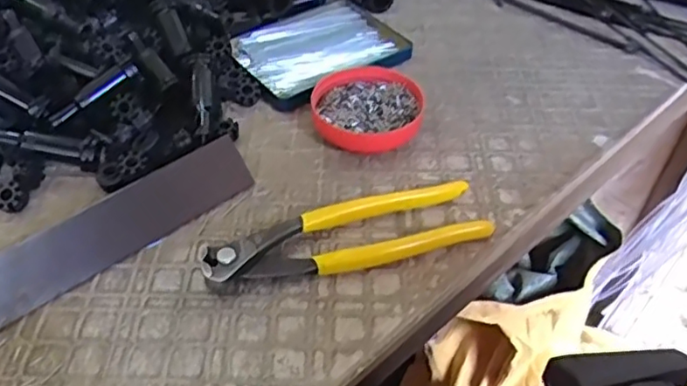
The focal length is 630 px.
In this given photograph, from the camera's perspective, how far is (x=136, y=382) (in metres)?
0.307

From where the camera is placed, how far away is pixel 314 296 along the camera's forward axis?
0.344 metres

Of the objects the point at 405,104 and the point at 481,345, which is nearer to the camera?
the point at 405,104

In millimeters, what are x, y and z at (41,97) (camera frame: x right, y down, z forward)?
(-200, -63, 416)

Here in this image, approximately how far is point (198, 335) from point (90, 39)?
0.256 m

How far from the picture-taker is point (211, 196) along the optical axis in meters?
0.393

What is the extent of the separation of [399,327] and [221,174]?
151 millimetres

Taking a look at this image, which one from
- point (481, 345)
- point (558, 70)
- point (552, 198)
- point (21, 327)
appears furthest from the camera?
point (481, 345)

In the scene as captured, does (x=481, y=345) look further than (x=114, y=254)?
Yes

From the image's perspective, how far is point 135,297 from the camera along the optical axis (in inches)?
13.52

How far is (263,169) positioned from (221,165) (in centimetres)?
3.1

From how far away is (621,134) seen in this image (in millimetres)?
450

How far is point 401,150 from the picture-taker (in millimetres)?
434

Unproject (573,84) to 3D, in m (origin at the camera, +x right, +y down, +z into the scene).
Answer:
(0.182, -0.086, 0.495)

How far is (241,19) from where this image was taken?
0.552m

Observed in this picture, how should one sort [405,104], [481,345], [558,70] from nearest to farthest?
[405,104]
[558,70]
[481,345]

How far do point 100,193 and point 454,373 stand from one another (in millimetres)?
623

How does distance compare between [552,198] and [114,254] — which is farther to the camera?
[552,198]

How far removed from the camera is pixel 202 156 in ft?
1.299

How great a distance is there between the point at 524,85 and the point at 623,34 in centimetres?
13.7

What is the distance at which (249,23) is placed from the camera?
550 mm

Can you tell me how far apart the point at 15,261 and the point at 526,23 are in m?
0.469

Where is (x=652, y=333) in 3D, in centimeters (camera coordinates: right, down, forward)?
(49.4, 22.4, 100.3)
